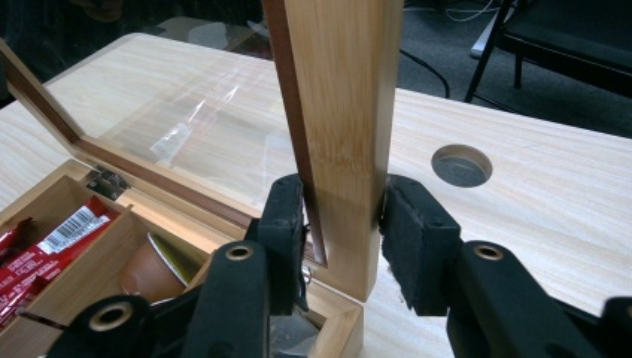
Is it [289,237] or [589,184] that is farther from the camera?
[589,184]

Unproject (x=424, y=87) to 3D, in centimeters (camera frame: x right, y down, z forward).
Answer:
(45.3, -38.1, 134.8)

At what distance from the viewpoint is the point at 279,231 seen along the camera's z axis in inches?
2.86

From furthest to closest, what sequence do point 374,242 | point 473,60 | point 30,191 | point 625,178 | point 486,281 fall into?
point 473,60 → point 625,178 → point 30,191 → point 374,242 → point 486,281

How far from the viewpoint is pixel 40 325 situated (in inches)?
6.70

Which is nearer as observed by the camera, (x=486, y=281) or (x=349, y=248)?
(x=486, y=281)

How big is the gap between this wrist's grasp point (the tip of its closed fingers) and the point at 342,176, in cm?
2.5

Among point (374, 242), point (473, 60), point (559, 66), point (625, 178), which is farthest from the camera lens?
point (473, 60)

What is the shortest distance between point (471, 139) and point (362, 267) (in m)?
0.232

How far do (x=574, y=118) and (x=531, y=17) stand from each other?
1.816 feet

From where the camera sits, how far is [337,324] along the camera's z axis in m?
0.141

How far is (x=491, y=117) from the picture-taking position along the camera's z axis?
12.47 inches

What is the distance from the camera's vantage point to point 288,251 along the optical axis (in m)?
0.074

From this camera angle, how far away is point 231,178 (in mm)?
300

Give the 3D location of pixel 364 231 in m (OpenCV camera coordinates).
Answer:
(0.015, 0.016, 0.098)

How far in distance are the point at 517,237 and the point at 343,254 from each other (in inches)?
7.11

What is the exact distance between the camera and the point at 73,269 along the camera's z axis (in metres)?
0.176

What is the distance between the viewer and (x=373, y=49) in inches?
2.45

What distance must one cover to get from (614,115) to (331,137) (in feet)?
4.982

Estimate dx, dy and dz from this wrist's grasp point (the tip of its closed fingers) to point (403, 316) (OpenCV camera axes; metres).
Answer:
(0.048, 0.084, 0.098)

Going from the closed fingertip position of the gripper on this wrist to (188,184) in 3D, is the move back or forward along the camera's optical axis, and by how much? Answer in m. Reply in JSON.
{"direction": "forward", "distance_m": 0.071}

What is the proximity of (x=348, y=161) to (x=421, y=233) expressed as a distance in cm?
2.5

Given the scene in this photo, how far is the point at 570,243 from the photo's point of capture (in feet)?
0.748

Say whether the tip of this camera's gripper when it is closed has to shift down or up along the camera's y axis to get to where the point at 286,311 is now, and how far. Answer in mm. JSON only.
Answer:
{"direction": "down", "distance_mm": 26}

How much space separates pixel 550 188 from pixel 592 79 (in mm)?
678

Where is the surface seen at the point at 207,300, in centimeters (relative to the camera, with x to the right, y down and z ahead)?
(-1.8, 2.1, 5.5)

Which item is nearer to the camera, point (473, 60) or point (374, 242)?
point (374, 242)
